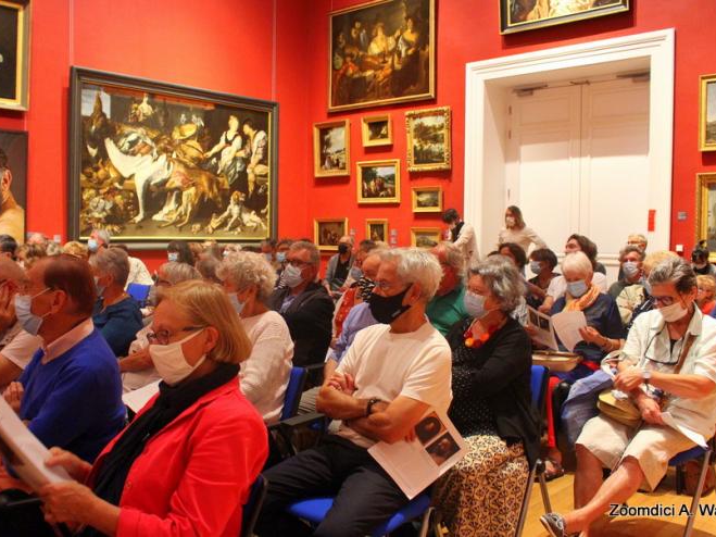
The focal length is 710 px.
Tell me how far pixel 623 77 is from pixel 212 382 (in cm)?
1106

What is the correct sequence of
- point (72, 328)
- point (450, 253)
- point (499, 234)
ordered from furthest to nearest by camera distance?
point (499, 234), point (450, 253), point (72, 328)

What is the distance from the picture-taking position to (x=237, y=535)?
7.62 ft

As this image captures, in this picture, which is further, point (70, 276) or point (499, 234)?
point (499, 234)

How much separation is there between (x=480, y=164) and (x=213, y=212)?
5.10m

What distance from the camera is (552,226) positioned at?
12724 mm

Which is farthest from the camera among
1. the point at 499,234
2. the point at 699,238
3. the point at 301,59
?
the point at 301,59

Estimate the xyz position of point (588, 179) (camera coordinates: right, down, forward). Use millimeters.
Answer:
(3908, -1505, 12237)

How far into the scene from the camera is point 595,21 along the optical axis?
1125 cm

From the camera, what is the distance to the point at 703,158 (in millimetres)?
10360

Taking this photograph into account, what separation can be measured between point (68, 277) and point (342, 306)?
10.6 feet

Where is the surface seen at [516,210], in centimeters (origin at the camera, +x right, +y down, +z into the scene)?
(257, -95, 1165)

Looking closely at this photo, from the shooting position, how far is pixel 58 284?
3229 mm

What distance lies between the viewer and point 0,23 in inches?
410

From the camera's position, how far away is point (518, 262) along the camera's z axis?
7.62m

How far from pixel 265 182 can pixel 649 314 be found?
36.0 feet

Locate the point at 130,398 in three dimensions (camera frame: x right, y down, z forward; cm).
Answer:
(-133, 76, 409)

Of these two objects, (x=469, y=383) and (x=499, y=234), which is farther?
(x=499, y=234)

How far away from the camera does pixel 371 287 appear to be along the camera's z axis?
5236 millimetres

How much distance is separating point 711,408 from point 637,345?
20.8 inches

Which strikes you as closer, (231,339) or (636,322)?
(231,339)

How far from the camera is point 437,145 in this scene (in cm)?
1314

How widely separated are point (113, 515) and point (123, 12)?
38.3 ft
